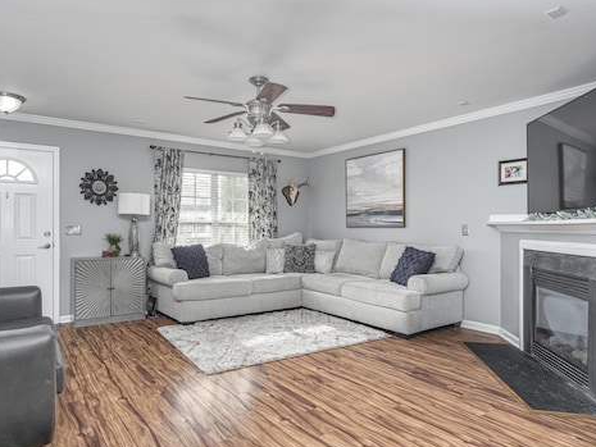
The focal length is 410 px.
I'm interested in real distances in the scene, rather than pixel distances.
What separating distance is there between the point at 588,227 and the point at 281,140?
234 centimetres

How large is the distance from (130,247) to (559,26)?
481 cm

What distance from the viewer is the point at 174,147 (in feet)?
18.6

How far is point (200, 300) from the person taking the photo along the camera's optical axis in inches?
187

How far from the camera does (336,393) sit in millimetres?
2932

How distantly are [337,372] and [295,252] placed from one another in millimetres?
2718

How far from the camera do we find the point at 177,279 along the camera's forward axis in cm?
476

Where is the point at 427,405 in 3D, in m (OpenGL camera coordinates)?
(0.85, -1.21, -2.79)

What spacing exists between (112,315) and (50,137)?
230 cm

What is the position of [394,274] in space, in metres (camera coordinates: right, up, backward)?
(1.12, -0.61, -4.95)

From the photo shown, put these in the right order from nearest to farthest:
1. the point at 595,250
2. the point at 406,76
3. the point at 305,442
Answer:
1. the point at 305,442
2. the point at 595,250
3. the point at 406,76

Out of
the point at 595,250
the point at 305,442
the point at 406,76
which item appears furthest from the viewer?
the point at 406,76

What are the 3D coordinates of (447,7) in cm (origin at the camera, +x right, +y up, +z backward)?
(87, 127, -248)

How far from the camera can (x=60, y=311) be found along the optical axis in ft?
15.5

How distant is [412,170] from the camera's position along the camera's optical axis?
18.3ft

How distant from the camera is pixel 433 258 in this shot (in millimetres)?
4815

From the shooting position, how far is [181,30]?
2.64 metres

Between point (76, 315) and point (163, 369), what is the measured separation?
2.03 m

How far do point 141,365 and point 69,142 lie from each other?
3.06 m

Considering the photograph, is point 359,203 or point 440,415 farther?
point 359,203

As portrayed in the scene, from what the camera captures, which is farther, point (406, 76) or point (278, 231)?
point (278, 231)

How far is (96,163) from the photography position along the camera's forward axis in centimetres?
501
